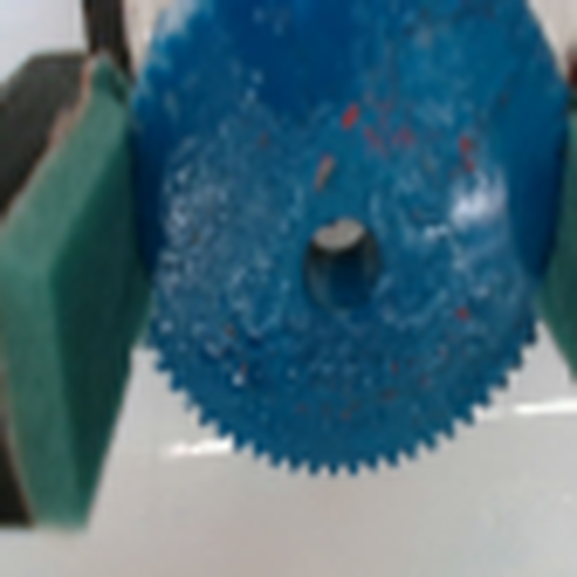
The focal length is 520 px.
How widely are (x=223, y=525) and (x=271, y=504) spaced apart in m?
0.050

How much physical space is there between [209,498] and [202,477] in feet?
0.078

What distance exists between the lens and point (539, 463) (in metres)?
0.421

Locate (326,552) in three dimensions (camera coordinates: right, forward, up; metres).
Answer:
(0.031, 0.439, -0.240)

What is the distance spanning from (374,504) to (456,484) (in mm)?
74

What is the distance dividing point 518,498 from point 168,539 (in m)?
0.321

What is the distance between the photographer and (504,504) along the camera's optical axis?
1.418 feet

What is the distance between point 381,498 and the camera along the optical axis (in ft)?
1.378

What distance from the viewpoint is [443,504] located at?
0.427 metres

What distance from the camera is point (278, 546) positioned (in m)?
0.437

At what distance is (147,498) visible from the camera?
1.367 feet

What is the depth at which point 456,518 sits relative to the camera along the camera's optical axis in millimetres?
433

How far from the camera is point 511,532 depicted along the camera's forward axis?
0.442 metres

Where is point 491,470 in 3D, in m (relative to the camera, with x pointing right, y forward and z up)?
(0.172, 0.418, -0.158)
